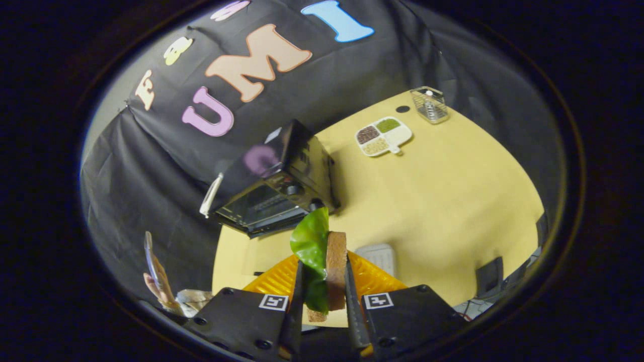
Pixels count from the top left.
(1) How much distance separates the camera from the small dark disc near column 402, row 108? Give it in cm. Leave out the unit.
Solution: 51.9
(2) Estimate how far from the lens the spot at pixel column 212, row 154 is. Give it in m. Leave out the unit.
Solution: 0.774
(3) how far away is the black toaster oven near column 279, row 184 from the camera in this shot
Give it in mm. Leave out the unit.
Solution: 290
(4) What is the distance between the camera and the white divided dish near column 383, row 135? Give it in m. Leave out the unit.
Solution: 0.455
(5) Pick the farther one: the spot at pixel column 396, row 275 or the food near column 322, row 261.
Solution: spot at pixel column 396, row 275
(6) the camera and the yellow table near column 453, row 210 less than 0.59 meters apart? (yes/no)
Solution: yes
